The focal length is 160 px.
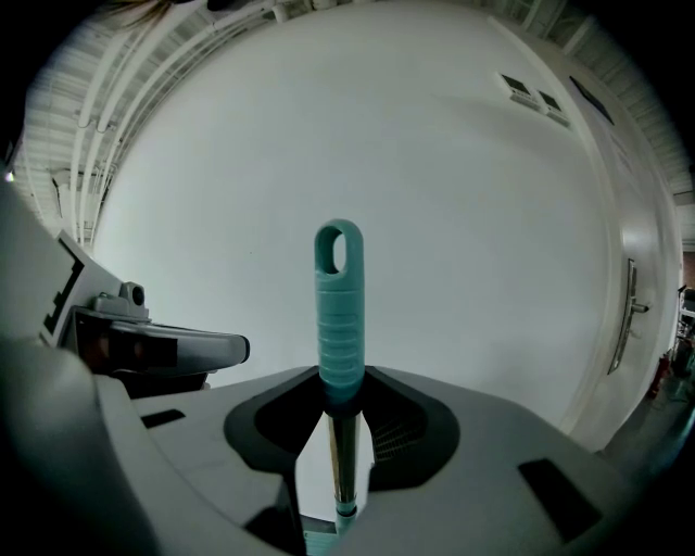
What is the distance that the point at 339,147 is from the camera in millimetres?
203

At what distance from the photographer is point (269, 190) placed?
0.737 feet

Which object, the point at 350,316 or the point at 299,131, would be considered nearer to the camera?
the point at 350,316

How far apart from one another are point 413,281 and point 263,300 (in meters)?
0.22

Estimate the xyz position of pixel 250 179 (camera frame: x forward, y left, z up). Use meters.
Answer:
(0.230, 0.166, 0.170)

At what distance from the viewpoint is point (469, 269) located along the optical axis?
0.18 m

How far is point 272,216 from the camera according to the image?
0.741 ft

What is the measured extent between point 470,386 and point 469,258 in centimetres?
19.0

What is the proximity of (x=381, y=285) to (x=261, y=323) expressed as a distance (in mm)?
192

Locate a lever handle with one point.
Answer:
(631, 310)

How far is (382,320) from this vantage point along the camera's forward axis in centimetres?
20.6

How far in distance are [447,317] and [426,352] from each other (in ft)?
0.18

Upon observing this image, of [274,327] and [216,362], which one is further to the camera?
[274,327]

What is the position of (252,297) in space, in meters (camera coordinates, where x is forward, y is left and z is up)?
(0.237, 0.150, -0.028)

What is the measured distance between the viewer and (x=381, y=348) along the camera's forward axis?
0.21 m

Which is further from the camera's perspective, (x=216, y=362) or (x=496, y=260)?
(x=496, y=260)

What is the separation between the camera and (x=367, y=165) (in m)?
0.20

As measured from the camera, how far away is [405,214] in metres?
0.20
